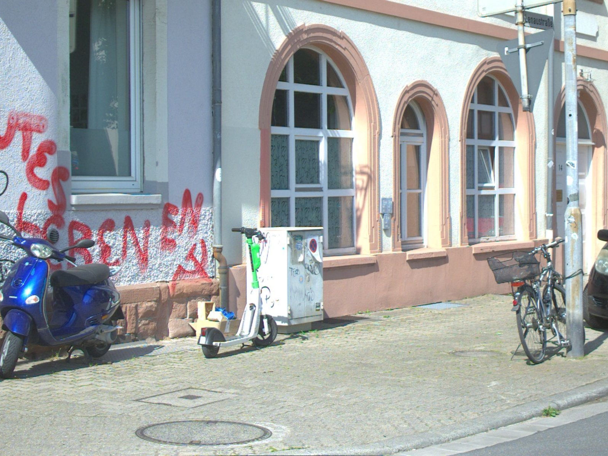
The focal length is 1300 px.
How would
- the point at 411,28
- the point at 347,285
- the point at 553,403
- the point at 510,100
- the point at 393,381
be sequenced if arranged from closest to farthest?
the point at 553,403, the point at 393,381, the point at 347,285, the point at 411,28, the point at 510,100

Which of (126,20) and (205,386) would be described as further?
(126,20)

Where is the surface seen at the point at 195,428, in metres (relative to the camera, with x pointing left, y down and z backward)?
(0.72, 1.33, -8.70)

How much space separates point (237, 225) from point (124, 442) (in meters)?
5.95

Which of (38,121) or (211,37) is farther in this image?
(211,37)

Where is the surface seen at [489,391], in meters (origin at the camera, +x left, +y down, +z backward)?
(-1.45, 1.27, -10.20)

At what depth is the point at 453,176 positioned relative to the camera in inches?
706

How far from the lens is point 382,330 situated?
14.6 metres

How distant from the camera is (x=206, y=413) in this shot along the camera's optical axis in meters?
9.20

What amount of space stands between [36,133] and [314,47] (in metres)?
4.54

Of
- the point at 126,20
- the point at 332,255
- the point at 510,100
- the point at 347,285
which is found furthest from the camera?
the point at 510,100

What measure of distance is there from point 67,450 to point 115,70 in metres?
6.21

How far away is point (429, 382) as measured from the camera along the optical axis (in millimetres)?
10728

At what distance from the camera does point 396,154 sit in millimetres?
16636

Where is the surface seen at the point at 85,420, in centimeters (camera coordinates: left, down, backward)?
(149, 130, -886)

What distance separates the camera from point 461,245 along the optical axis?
1812cm

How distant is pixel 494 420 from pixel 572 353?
379 cm

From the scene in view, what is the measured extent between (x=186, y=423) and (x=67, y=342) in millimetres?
2178

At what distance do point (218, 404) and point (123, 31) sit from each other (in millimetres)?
5101

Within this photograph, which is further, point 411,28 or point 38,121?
point 411,28

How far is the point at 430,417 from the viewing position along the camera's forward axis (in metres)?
9.16

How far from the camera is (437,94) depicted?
17.5 metres

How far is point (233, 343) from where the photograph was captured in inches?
472
